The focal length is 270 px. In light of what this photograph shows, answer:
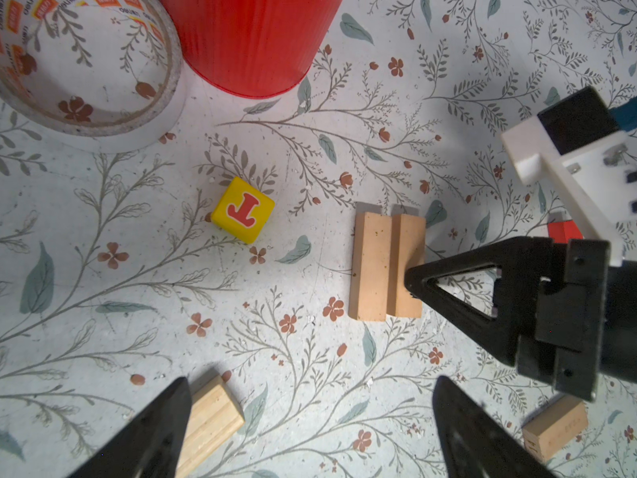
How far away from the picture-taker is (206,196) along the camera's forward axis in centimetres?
17.5

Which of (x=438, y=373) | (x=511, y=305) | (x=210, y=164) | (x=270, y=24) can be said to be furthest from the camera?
(x=438, y=373)

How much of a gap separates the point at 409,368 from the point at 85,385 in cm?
22.0

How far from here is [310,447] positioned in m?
0.190

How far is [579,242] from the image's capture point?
127 millimetres

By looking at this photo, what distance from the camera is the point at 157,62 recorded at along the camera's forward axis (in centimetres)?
16.8

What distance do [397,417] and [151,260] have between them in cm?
21.2

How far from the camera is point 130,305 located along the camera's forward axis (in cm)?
15.6

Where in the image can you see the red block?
(564, 231)

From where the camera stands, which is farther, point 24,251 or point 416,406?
point 416,406

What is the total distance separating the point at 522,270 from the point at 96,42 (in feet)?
0.907

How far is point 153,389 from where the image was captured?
0.517ft

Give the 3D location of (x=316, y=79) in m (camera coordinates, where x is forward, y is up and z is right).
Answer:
(0.209, 0.116, -0.002)

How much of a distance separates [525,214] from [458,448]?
28.3 centimetres

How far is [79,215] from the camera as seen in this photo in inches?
5.87

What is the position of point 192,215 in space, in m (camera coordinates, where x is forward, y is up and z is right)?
(0.171, 0.014, -0.081)

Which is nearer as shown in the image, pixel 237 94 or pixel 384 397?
pixel 237 94

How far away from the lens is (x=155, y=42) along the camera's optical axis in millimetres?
168
